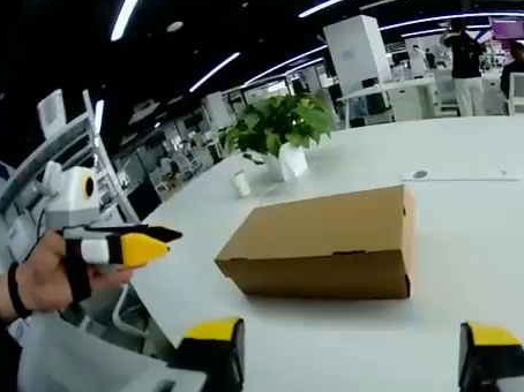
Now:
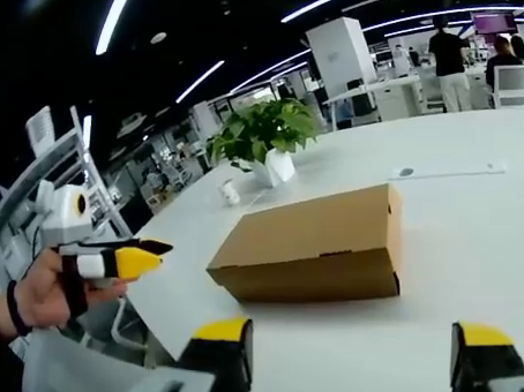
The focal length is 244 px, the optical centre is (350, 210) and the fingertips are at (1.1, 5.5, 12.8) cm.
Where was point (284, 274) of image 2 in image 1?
[294, 270]
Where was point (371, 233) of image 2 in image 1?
[385, 234]
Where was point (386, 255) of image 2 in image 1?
[399, 257]
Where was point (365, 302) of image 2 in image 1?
[375, 302]
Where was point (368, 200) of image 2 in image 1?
[383, 200]
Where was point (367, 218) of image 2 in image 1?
[381, 219]
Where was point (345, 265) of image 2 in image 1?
[357, 265]
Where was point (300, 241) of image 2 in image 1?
[312, 238]
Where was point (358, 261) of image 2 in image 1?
[370, 261]
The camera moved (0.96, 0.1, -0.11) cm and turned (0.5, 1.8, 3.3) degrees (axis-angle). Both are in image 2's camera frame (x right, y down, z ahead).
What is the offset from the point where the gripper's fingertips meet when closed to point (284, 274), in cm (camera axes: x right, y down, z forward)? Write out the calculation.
Match in image 1: (294, 270)
Lens distortion: small
Corrected for the turn = (294, 270) rotated by (-0.5, -1.8, -3.3) degrees = (289, 276)
Parallax in x = 289 - 284 = 5 px, too small to triangulate
Depth by eye ≈ 31.1 cm
Right of the camera ≈ -8.9 cm
Down from the camera ≈ 8.7 cm
Offset = (right, down, depth) - fingertips = (-8.9, 8.7, 31.1) - (1.1, 5.5, 12.8) = (-10.0, 3.2, 18.3) cm
Would closing now pinch that exact spot? no
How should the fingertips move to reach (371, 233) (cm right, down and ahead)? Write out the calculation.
Match in image 1: (385, 234)
Lens distortion: small
Corrected for the turn = (385, 234) rotated by (-0.5, -1.8, -3.3) degrees = (379, 234)
Parallax in x = 379 - 371 = 8 px, too small to triangulate
Depth by eye ≈ 28.6 cm
Right of the camera = (x - centre x) · depth / focal length = (371 - 350) · 28.6 / 244 = 2.5 cm
Down from the camera = (y - centre y) · depth / focal length = (233 - 210) · 28.6 / 244 = 2.7 cm
Offset = (right, down, depth) - fingertips = (2.5, 2.7, 28.6) - (1.1, 5.5, 12.8) = (1.4, -2.8, 15.8) cm
Would closing now pinch that exact spot? no
